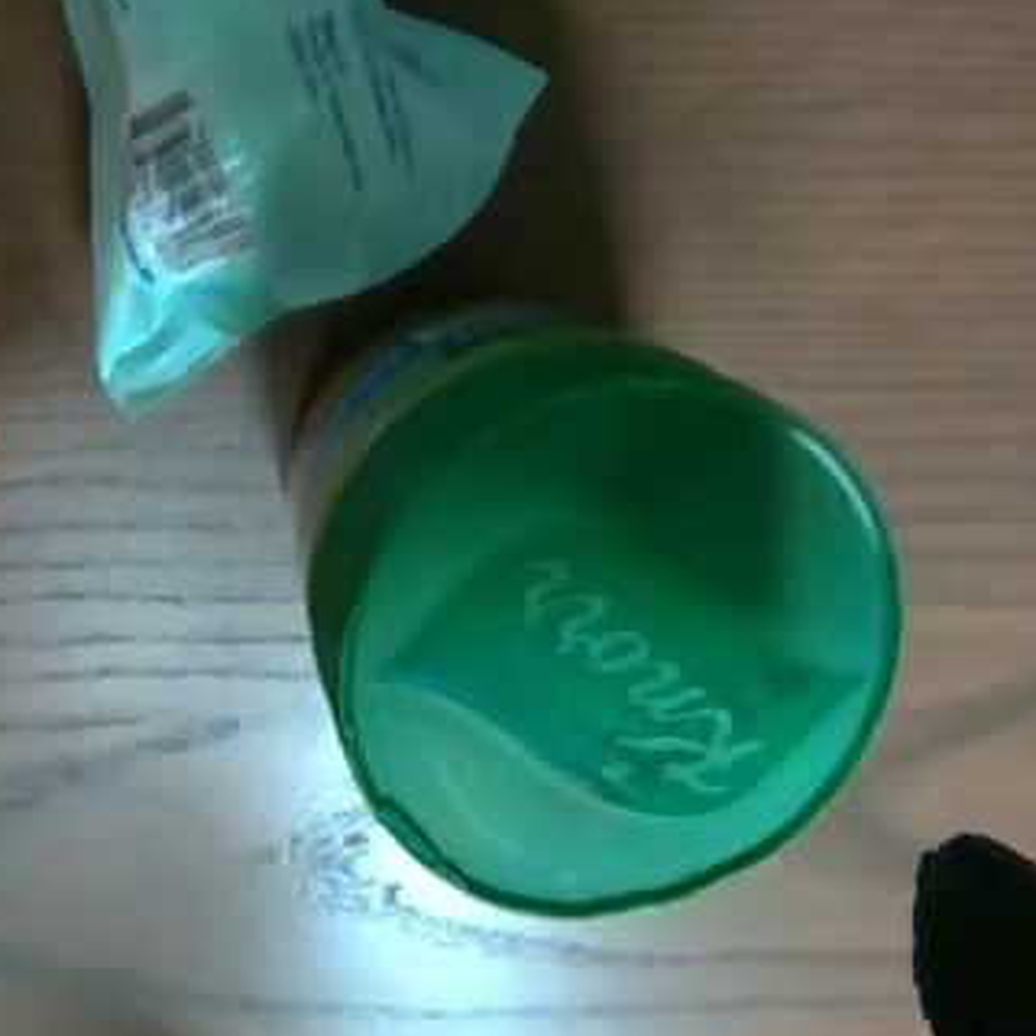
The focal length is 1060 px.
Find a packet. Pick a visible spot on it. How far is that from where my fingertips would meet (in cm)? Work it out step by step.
Where the fingertips would meet: pixel (391, 888), depth: about 9.5 cm
Packet: pixel (305, 114), depth: about 13.1 cm
Forward = object depth - fingertip depth = 13.1 - 9.5 = 3.6 cm
Right of the fingertips: about -1.1 cm
Down from the fingertips: about -8.4 cm
Total distance = sqrt(forward^2 + right^2 + down^2) = sqrt(3.6^2 + (-1.1)^2 + (-8.4)^2) = 9.2 cm
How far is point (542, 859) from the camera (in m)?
0.12
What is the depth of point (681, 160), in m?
0.18
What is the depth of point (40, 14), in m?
0.16
